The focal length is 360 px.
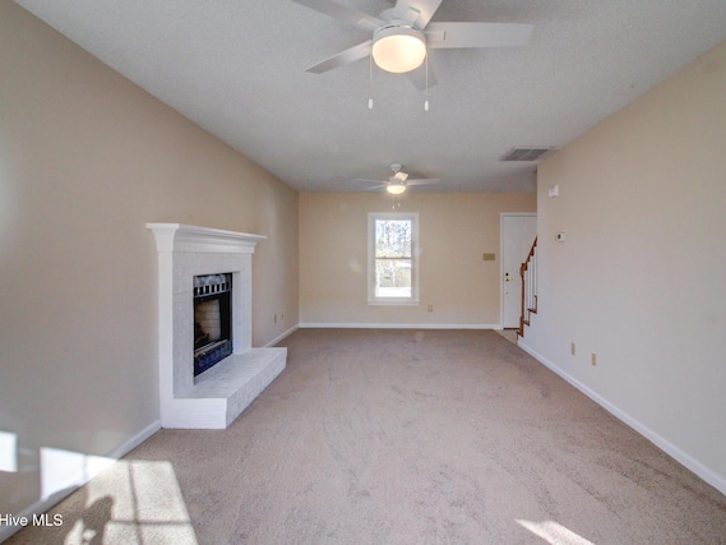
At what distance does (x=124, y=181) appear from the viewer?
2367 millimetres

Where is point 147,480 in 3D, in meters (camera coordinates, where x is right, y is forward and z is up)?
(-1.26, 2.08, -1.21)

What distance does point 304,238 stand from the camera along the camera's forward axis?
270 inches

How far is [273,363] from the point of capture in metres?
3.84

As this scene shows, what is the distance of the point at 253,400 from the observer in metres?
3.28

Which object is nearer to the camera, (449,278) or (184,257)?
(184,257)

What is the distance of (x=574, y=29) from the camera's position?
1.97 meters

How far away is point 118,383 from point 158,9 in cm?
217

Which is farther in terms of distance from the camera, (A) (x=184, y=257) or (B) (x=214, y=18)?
(A) (x=184, y=257)

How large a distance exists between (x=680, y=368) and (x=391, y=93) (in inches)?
107

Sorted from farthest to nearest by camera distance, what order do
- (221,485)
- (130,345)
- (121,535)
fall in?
(130,345)
(221,485)
(121,535)

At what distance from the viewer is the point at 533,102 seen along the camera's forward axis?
2865 millimetres

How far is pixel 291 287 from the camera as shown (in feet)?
21.1

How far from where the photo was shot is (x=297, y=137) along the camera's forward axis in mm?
3624

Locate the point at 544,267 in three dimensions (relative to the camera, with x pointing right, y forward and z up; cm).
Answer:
(224, 454, 6)

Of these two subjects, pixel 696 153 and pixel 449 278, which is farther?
pixel 449 278

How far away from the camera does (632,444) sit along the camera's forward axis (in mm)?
2580

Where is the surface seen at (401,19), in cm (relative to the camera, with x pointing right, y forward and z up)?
(16, 155, 108)

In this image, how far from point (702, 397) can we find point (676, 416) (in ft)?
0.90

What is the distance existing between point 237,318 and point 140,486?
6.95 ft

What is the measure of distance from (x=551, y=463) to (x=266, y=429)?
6.49 ft

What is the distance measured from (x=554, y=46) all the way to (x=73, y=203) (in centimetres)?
287

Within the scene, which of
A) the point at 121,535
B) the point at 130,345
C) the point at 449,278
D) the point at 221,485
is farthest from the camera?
the point at 449,278
